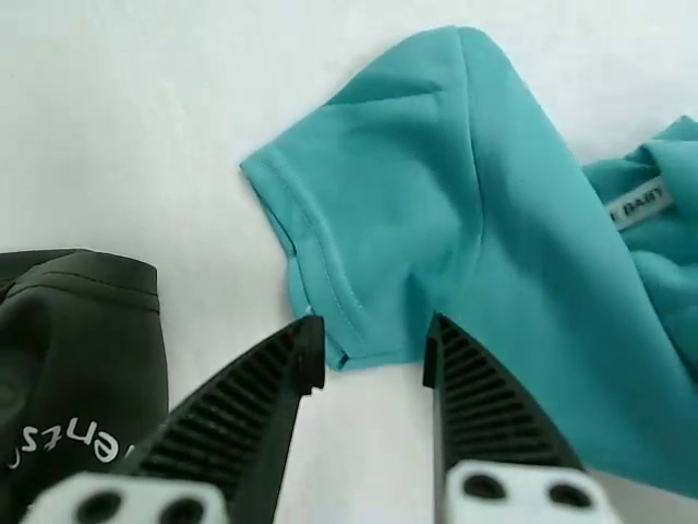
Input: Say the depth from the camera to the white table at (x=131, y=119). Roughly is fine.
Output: The white table at (x=131, y=119) is at a depth of 22 cm.
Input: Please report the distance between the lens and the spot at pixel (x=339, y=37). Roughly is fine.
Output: The depth of the spot at pixel (x=339, y=37) is 21 cm.
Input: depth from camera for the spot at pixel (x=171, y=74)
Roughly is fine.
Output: Looking through the camera, the spot at pixel (x=171, y=74) is about 22 cm away.
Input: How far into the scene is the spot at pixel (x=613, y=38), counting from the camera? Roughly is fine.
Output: Measured from the camera, the spot at pixel (x=613, y=38) is 19 cm away.
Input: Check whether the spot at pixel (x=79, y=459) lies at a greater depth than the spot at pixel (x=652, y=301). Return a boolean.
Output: True
